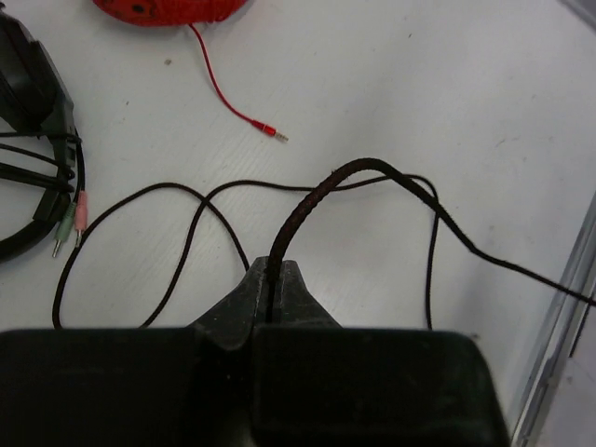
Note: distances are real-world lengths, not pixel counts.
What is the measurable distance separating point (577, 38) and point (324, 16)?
1.158 feet

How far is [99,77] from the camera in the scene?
325mm

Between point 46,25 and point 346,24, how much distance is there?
291 mm

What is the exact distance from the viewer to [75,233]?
0.998 feet

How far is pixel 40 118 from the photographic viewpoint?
266 mm

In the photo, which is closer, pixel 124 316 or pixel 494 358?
pixel 124 316

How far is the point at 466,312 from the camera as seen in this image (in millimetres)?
385

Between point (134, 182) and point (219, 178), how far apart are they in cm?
7.4

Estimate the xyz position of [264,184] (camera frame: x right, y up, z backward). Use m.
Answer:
(-0.025, 0.040, -0.348)

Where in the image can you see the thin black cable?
(316,193)

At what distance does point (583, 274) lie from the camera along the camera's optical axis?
0.434 meters

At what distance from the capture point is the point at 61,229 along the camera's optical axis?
297 millimetres

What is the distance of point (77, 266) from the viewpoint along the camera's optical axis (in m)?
0.301

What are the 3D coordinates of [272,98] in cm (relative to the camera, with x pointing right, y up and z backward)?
(-1.8, 12.8, -36.3)

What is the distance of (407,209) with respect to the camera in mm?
384

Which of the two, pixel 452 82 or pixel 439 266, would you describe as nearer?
pixel 439 266

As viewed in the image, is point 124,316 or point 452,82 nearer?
point 124,316

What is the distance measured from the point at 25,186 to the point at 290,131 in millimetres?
236
